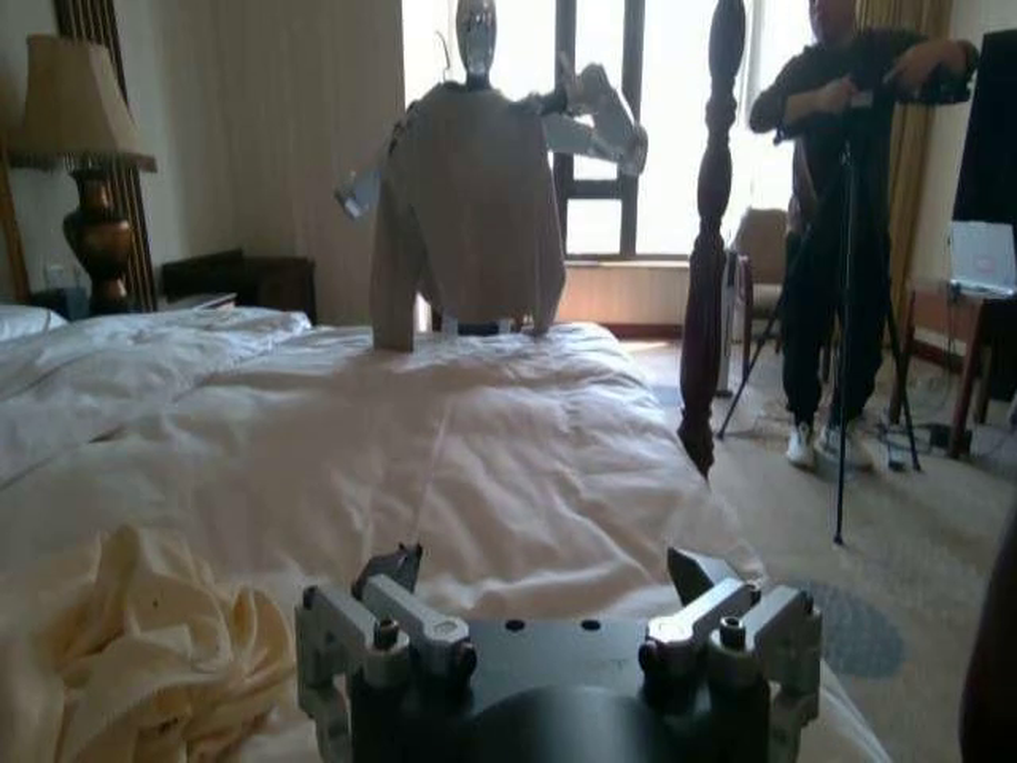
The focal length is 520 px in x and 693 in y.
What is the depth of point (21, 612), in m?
0.386
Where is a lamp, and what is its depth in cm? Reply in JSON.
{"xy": [80, 127], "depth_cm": 183.0}
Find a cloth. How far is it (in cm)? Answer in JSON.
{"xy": [467, 234], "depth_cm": 142.4}
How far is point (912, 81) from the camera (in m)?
1.862
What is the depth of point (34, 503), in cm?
71.9
